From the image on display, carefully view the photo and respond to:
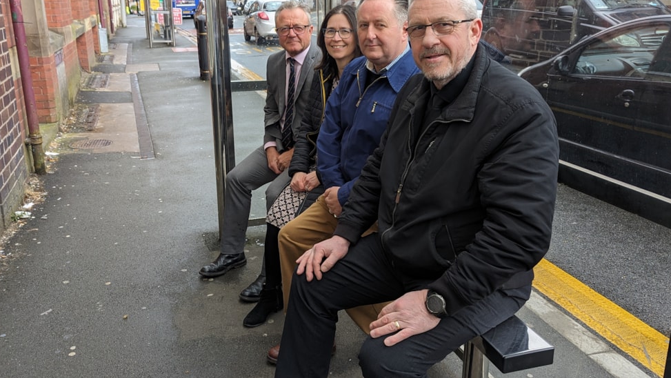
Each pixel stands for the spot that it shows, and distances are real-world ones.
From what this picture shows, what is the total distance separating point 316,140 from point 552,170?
1.53m

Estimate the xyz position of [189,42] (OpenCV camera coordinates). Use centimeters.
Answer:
(-555, -556, 2202)

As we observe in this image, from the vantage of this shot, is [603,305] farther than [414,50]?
Yes

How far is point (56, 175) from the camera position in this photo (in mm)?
5643

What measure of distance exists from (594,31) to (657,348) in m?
1.89

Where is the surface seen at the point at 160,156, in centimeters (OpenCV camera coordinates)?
(-195, -36, 645)

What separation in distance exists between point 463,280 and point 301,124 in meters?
1.73

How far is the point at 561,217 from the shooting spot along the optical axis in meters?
4.57

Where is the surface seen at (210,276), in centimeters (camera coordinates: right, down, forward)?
(-78, 55, 366)

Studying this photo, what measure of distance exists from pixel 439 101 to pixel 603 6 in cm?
168

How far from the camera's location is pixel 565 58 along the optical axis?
409cm

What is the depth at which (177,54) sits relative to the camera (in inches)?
692

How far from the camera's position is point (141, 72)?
44.7 feet

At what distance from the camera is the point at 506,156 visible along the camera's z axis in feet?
5.99

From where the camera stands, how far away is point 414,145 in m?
2.15

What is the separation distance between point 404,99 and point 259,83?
2.07 meters

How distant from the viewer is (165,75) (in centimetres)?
1306

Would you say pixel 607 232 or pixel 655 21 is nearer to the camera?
pixel 655 21

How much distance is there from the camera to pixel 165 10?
829 inches

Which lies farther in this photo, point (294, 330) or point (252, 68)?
point (252, 68)

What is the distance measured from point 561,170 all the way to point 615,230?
0.69 metres

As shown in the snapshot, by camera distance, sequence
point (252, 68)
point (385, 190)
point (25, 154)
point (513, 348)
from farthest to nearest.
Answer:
point (25, 154), point (252, 68), point (385, 190), point (513, 348)

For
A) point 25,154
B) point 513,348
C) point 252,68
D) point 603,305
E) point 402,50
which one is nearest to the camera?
point 513,348
